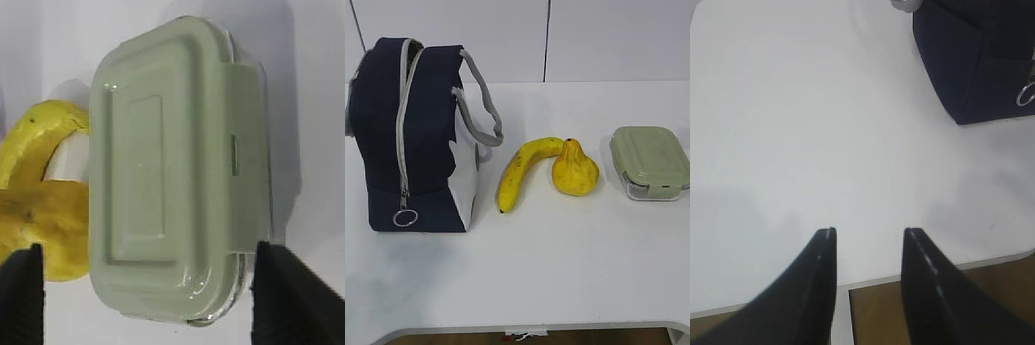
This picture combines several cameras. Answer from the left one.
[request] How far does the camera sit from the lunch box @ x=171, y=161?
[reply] about 0.251 metres
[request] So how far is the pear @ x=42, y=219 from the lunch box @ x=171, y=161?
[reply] about 0.121 metres
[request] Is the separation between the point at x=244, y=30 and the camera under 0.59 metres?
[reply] yep
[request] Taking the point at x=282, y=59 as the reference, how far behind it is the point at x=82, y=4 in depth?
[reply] about 0.138 metres
